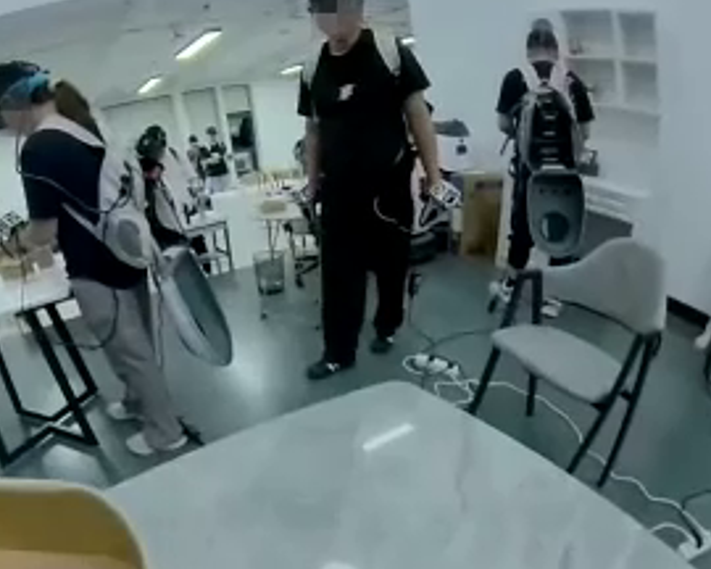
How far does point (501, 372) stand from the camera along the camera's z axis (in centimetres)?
199.5

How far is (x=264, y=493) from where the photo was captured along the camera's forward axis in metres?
0.41

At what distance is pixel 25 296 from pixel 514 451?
1.39 m

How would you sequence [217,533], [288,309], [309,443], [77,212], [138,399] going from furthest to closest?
[288,309] → [138,399] → [77,212] → [309,443] → [217,533]

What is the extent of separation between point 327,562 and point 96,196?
105.8 centimetres

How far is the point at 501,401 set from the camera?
5.865ft

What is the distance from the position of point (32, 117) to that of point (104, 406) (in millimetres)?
1318

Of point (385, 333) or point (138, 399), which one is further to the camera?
point (385, 333)

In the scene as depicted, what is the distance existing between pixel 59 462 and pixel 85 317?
712 millimetres

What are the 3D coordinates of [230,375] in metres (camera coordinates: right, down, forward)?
(-0.588, 0.434, 1.866)

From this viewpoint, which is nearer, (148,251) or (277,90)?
(148,251)

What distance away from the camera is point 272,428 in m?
0.52

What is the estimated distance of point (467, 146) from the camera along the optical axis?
3.60m

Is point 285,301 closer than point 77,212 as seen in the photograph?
No

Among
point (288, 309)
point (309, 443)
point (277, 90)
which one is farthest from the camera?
point (277, 90)

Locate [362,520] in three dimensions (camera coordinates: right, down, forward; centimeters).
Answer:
(2.4, 24.2, 39.4)

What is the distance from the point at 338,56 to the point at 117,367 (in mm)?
1409

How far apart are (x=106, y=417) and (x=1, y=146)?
16.668ft

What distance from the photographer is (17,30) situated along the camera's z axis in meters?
2.31

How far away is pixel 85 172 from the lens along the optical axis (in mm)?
930

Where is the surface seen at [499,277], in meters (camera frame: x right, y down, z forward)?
(1.017, -0.066, 3.106)

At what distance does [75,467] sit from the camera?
1162 mm

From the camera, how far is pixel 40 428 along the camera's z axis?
1350 millimetres
